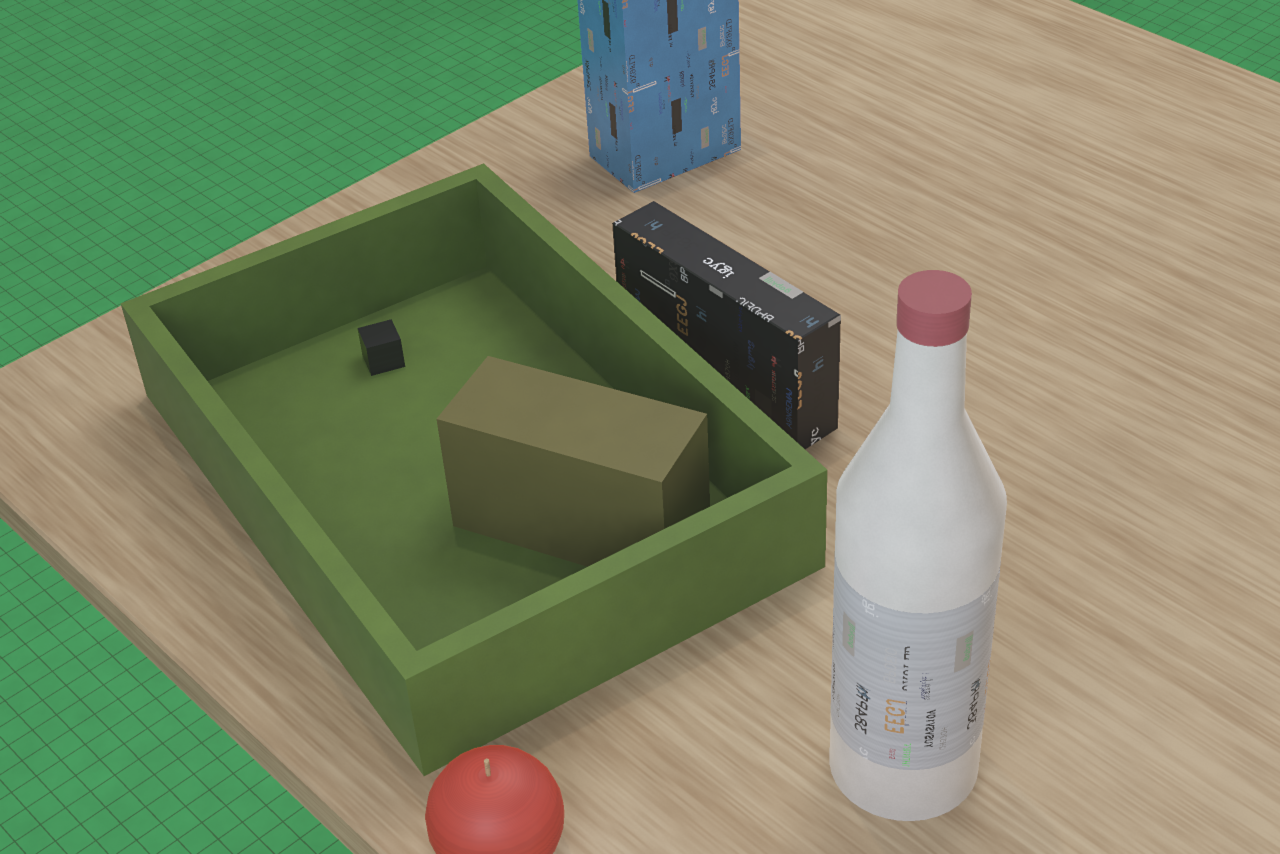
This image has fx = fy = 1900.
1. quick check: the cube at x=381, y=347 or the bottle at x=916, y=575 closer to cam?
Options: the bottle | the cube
the bottle
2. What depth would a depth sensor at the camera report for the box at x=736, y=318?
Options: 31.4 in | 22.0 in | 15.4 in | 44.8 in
44.8 in
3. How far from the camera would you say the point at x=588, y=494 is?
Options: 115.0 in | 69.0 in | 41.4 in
41.4 in
